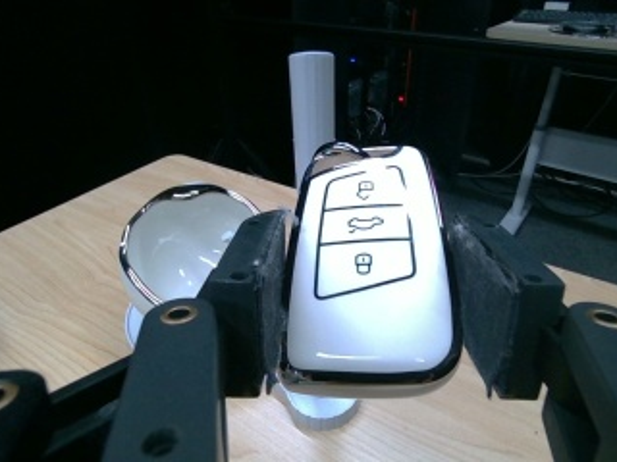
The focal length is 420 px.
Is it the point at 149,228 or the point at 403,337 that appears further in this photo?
the point at 149,228

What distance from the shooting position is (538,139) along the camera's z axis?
142.1 cm

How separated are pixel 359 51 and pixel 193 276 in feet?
4.970

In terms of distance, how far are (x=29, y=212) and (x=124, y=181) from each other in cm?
87.3

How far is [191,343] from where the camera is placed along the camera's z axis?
63 millimetres

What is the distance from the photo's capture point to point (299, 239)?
0.106 meters

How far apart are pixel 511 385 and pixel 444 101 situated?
1.758 meters

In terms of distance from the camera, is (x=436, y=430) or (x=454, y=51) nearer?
(x=436, y=430)

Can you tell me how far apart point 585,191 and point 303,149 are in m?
2.019

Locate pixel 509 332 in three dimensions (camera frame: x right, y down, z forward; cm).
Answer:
(3.5, 1.8, 7.2)

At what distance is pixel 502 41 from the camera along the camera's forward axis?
2.994 feet

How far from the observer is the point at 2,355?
39.8cm

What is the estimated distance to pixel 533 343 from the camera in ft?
0.236

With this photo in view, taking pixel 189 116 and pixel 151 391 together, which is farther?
pixel 189 116

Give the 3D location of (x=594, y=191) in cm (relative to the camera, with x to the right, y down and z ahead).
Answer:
(126.9, -17.6, 177.6)

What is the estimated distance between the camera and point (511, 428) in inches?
11.90

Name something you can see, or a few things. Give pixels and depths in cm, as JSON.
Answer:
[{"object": "white car key fob", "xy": [371, 274], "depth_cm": 9.5}]

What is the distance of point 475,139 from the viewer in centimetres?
199.0
